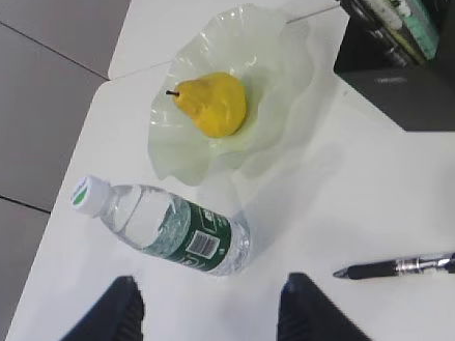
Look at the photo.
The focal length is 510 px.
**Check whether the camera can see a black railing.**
No.

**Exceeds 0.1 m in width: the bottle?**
No.

